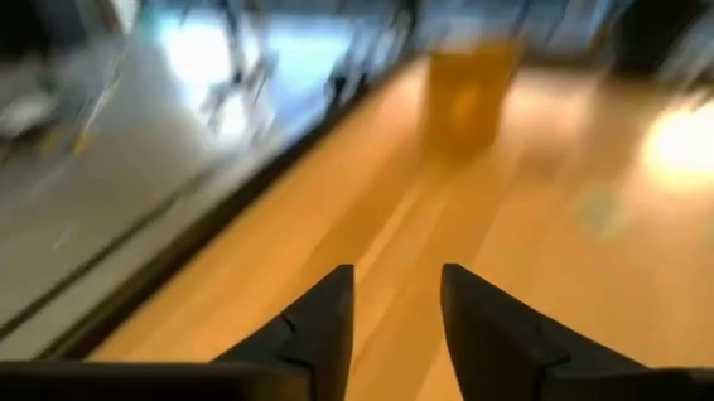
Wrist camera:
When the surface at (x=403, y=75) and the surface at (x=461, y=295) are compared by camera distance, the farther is the surface at (x=403, y=75).
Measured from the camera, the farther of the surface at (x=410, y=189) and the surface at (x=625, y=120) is the surface at (x=625, y=120).
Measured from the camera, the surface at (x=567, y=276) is 32.5 cm away.
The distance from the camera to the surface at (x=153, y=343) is 30.9 cm.
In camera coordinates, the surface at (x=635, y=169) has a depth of 42.2 cm.
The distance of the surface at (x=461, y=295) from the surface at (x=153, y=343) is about 29.6 cm.
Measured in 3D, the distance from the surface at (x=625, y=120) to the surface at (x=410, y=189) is 29.2 cm.
